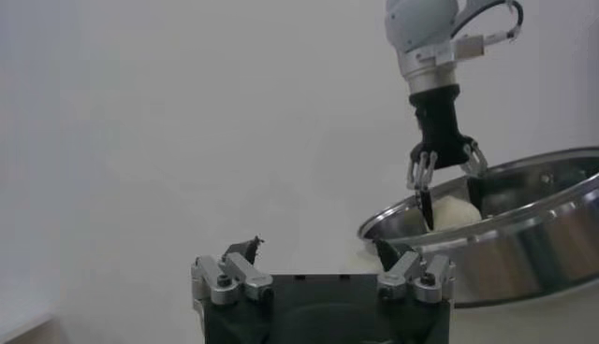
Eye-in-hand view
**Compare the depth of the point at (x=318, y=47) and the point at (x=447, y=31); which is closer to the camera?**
The point at (x=447, y=31).

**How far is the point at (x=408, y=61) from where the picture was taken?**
39.3cm.

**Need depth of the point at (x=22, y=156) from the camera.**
65.2cm.

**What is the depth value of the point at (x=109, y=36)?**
66.1cm.

